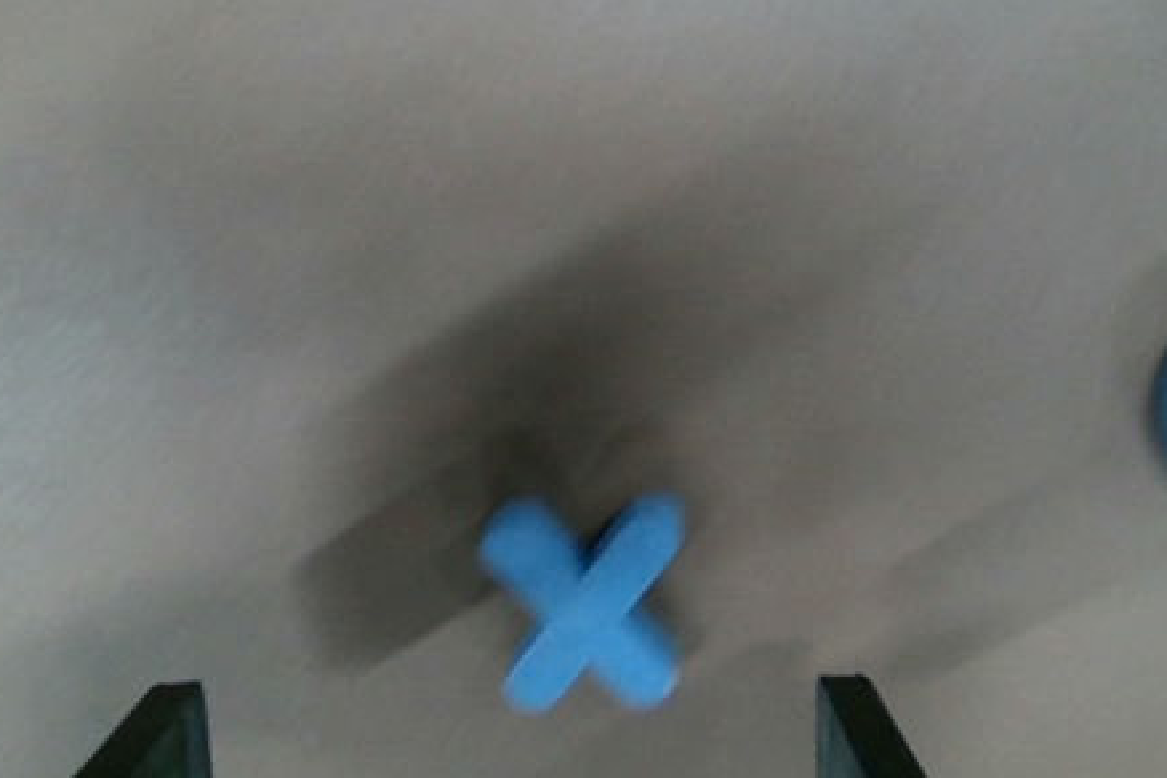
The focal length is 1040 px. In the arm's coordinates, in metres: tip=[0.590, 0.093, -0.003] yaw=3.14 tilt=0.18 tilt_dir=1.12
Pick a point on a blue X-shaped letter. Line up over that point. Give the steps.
Blue X-shaped letter: pixel (598, 632)
Where the gripper would land: (516, 693)
Offset right in the picture: about 0.014 m
Offset up in the picture: about 0.015 m
Picture right, in the arm's axes = (cos(yaw), sin(yaw)) = (cos(3.14), sin(3.14)) = (-1.000, 0.002)
Picture up, in the arm's axes = (-sin(yaw), cos(yaw)) = (-0.002, -1.000)
Move = offset right * picture right + offset up * picture up = 0.014 * (-1.000, 0.002) + 0.015 * (-0.002, -1.000) = (-0.014, -0.015) m
Goal = tip + move = (0.590, 0.093) + (-0.014, -0.015) = (0.576, 0.078) m
Length of the move = sqrt((-0.014)^2 + (-0.015)^2) = 0.021 m
Lined up already (within 0.02 m)? 0.021 >= 0.02, so no
